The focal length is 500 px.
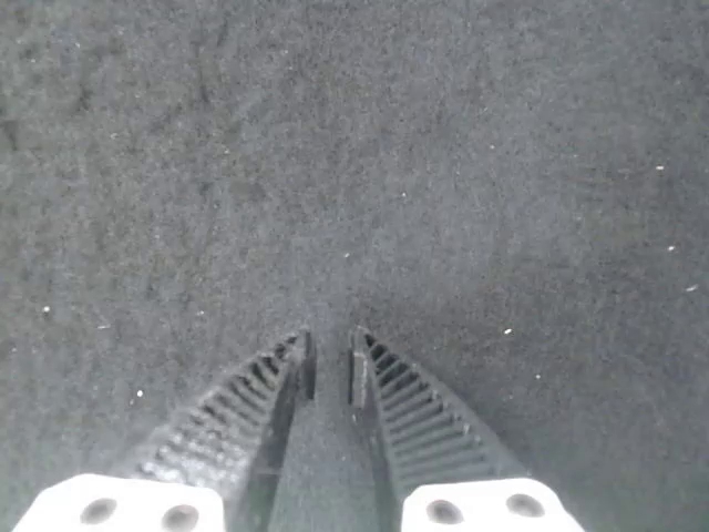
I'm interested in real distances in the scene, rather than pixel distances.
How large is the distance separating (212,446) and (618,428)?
4.19 inches

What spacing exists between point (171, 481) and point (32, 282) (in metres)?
0.09

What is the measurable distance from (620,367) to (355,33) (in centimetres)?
11.8

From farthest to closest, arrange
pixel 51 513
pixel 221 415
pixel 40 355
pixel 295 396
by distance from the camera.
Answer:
pixel 40 355 > pixel 295 396 > pixel 221 415 > pixel 51 513

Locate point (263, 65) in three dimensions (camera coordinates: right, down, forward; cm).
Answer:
(-2.5, -5.6, 14.6)

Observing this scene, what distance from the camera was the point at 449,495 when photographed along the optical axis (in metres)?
0.08

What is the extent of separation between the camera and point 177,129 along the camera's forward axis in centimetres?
14.7

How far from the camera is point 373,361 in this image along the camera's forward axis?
118mm

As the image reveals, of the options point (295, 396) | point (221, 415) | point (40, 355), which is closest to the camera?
point (221, 415)

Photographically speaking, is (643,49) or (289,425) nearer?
(289,425)

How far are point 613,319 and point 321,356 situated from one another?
0.08 meters

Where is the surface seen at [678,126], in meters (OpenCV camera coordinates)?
(0.090, -0.036, 0.137)

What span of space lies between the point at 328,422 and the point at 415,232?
2.22 inches

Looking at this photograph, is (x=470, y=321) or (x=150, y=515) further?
(x=470, y=321)

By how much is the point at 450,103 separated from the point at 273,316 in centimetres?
7.8

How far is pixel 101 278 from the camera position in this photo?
0.14 metres

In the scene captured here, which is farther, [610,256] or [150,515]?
[610,256]

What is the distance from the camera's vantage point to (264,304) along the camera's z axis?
142mm

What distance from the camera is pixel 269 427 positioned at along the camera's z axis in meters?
0.10

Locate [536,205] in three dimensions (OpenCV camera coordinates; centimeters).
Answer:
(5.2, -1.5, 14.0)

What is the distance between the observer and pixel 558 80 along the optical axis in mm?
141

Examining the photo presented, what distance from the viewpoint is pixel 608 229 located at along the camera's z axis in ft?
0.45

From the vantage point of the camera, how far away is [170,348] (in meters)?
0.14
